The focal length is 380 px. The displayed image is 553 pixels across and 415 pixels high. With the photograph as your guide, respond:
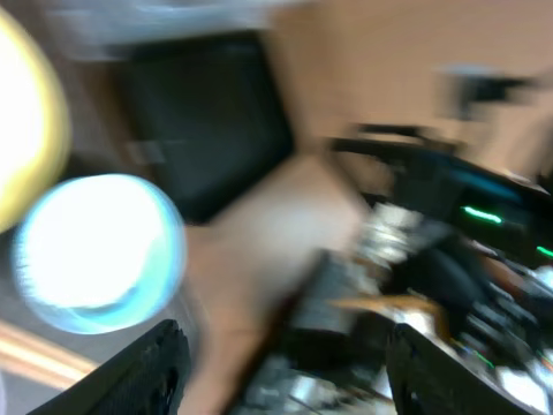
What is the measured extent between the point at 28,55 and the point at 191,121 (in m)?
0.174

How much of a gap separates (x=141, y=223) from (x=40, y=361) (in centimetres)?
13.1

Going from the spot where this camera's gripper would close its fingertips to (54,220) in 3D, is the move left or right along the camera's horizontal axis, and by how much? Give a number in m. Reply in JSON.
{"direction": "left", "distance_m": 0.164}

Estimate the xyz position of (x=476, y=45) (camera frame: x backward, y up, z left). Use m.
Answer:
(-0.710, 0.314, -0.388)

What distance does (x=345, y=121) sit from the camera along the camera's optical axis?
0.827 m

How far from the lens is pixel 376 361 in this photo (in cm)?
41.6

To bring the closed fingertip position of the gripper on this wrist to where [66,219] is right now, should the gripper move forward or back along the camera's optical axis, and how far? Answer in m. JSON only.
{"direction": "forward", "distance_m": 0.196}

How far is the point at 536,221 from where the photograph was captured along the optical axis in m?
0.260

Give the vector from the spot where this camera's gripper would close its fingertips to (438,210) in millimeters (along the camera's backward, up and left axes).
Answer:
(-182, 32, -120)

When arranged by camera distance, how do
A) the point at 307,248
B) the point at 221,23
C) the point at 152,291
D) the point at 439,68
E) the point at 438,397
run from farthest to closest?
the point at 439,68 > the point at 307,248 > the point at 221,23 > the point at 152,291 > the point at 438,397

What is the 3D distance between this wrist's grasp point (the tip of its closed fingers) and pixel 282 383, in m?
0.435

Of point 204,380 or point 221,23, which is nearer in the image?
point 204,380

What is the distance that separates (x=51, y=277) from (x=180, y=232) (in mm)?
147

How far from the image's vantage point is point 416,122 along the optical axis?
0.819 metres

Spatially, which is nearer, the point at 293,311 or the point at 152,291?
the point at 152,291

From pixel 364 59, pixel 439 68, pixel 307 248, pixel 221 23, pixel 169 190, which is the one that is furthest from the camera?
pixel 364 59

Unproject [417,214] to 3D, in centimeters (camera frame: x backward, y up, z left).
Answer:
(-27.7, -0.6, -10.6)

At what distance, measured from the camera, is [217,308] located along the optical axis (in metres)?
0.447

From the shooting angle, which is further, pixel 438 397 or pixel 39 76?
pixel 39 76

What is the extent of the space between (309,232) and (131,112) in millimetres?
362

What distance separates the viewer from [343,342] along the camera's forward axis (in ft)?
1.444

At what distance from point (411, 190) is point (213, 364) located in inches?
11.98

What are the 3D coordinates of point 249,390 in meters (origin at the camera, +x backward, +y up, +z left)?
(-0.452, -0.221, 0.033)

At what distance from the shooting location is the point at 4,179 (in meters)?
0.276

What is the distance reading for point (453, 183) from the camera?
0.274 m

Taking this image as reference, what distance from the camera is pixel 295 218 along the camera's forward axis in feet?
2.005

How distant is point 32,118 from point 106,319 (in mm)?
167
